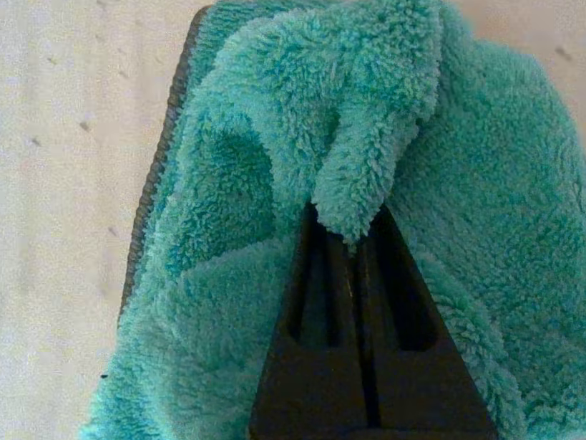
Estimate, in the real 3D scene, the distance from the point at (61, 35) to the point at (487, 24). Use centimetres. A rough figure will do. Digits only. 17
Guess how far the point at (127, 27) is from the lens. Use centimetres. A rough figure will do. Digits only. 19
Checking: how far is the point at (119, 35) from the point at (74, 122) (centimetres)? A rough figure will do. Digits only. 4
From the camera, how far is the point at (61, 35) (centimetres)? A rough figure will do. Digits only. 19
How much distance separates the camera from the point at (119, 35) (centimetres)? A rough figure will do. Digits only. 19
